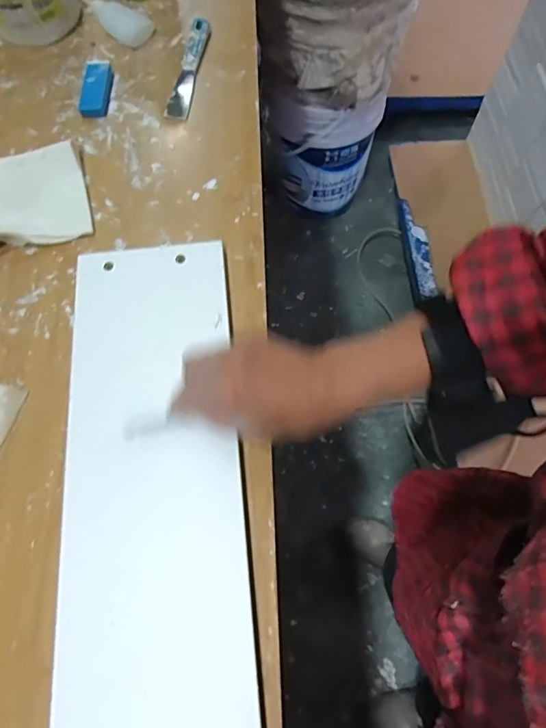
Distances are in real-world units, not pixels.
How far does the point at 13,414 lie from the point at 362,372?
281 millimetres

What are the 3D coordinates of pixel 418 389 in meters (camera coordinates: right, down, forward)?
(0.091, 0.016, 0.299)

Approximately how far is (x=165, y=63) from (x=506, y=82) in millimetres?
878

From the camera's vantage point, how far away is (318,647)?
3.219 ft

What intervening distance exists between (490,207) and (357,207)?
14.20 inches

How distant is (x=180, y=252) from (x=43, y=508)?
237 mm

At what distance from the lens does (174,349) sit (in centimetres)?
39.0

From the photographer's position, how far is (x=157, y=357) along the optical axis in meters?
0.39

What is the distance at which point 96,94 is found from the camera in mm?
498

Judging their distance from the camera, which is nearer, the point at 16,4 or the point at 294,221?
the point at 16,4

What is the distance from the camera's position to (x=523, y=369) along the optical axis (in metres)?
0.28

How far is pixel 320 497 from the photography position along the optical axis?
3.572 feet

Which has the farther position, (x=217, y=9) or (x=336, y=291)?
(x=336, y=291)

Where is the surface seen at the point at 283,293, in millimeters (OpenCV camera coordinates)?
(28, -190, 1277)

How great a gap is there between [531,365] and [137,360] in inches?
11.10

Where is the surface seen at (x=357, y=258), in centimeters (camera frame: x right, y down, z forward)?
(23.7, -29.5, 133.6)

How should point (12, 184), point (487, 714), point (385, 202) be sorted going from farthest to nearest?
point (385, 202) > point (12, 184) > point (487, 714)

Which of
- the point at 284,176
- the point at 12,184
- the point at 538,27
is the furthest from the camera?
the point at 284,176

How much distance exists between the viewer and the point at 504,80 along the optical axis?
1.06 metres

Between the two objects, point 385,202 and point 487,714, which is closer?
point 487,714

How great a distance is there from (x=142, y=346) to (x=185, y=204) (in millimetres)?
159

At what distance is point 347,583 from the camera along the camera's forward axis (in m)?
1.04

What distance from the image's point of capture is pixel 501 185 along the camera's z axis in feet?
3.77
